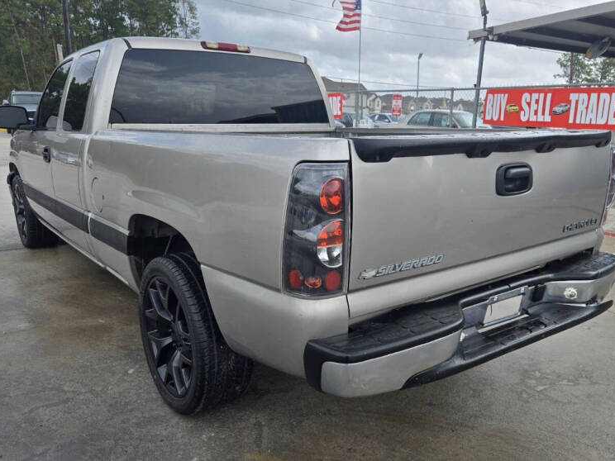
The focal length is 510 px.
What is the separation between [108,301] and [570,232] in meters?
3.32

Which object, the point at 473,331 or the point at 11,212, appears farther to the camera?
the point at 11,212

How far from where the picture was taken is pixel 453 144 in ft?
6.34

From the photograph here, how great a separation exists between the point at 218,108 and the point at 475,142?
1.95 m

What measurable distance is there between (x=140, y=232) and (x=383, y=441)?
66.6 inches

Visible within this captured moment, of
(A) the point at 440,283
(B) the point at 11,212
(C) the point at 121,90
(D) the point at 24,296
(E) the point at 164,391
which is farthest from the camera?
(B) the point at 11,212

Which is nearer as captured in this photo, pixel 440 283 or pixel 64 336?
pixel 440 283

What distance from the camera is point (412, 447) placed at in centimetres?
231

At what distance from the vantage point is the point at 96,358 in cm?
308

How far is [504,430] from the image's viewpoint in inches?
96.7

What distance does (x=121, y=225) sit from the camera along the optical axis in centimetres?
285

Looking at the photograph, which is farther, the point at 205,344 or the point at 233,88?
the point at 233,88

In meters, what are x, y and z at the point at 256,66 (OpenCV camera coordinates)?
(-0.36, -1.16, 3.58)

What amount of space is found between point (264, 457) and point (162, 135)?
161 cm

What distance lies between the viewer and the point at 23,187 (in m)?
4.99

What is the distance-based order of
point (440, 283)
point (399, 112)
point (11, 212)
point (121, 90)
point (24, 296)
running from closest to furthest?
point (440, 283)
point (121, 90)
point (24, 296)
point (11, 212)
point (399, 112)

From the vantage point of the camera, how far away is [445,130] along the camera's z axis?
361 centimetres

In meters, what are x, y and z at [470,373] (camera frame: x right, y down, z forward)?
(0.96, 0.85, 3.00)

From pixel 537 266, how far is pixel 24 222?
16.5ft

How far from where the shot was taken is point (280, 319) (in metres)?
1.81

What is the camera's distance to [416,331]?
1.86 metres

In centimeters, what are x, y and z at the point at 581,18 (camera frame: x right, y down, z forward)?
(694, -538, 1292)

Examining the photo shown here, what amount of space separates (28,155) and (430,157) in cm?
402
